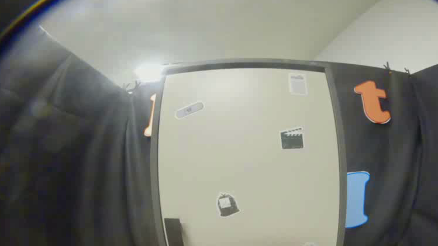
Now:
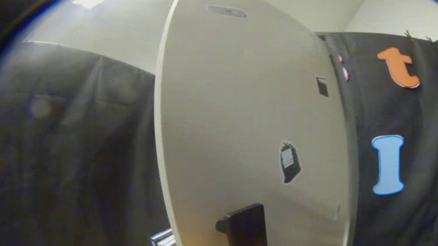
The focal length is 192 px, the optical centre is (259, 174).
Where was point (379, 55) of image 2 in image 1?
[356, 89]
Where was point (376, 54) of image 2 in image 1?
[353, 87]
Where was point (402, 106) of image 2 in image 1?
[371, 141]
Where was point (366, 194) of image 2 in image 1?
hidden
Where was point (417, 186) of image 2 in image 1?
[380, 217]
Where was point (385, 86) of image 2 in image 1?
[357, 121]
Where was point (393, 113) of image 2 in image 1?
[362, 148]
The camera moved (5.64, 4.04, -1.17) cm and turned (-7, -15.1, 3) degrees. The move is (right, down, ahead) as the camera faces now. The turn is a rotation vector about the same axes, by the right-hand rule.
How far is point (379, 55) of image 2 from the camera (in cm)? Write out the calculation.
Same point in image 1: (356, 89)
Lens distortion: too large to triangulate
Depth by eye ≈ 58.8 cm
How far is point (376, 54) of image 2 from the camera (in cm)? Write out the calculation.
Same point in image 1: (353, 87)
Lens distortion: too large to triangulate
Depth by eye ≈ 59.4 cm
